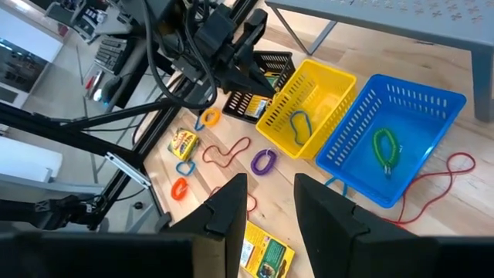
Question: Suppose a fan blew on the green coil at pixel (x=388, y=163) from the side that faces away from the centre of the picture. Which way would it get pushed, right or left?
Answer: left

Question: Does the right half of the photo contain more or less of the green coil at pixel (x=388, y=163) than the left half?
Answer: more

Question: If the camera pans steadily, which direction, left or right, keeps the blue basket at pixel (x=412, y=108) in view the longest?
Answer: right

